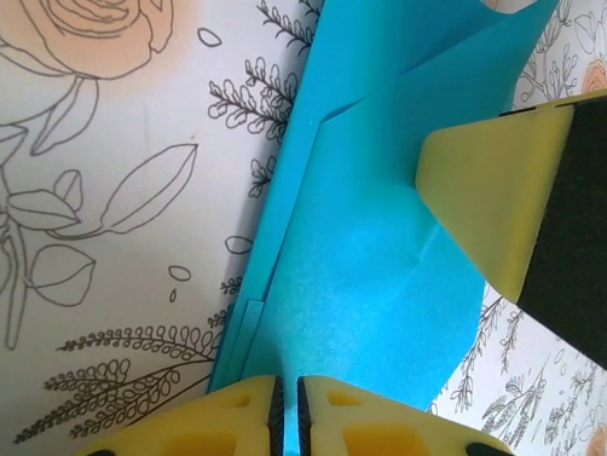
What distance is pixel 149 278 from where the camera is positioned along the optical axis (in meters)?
0.08

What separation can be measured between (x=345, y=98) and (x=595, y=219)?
0.166ft

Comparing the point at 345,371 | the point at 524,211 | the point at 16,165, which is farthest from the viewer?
the point at 345,371

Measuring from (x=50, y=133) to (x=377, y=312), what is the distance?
8.1 cm

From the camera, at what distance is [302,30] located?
9.3cm

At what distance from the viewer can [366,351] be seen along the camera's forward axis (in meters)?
0.12

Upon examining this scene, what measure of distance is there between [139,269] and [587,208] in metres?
0.07

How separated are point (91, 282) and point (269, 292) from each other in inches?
1.33

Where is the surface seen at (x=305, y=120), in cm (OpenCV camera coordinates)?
(0.0, -2.1, 9.3)

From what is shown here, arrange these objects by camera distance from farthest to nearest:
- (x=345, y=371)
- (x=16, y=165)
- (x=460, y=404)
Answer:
(x=460, y=404) > (x=345, y=371) > (x=16, y=165)

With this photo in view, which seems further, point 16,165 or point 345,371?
point 345,371

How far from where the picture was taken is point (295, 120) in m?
0.09

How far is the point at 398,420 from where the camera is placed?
0.234ft

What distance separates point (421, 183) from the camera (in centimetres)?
11.2

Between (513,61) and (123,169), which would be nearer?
(123,169)

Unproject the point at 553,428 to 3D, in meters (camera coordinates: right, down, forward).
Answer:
(0.116, 0.094, 0.224)

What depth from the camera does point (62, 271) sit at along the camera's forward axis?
67mm

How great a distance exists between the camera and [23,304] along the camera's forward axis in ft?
0.21

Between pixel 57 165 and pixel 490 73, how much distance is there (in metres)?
0.11

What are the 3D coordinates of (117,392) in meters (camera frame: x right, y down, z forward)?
(-0.030, 0.027, 0.075)

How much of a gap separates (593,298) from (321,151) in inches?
2.12

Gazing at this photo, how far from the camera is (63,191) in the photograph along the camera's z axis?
0.216 feet

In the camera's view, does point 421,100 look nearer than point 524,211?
No
